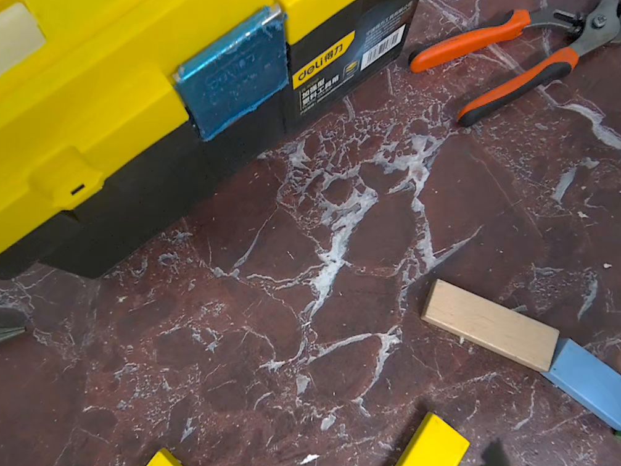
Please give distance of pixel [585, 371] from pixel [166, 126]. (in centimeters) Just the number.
31.5
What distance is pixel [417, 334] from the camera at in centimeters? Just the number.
32.4
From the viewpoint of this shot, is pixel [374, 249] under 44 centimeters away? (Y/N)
Y
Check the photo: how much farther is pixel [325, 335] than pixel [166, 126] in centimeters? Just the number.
10.5
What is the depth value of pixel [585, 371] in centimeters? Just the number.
30.3
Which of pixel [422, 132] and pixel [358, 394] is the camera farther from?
pixel [422, 132]
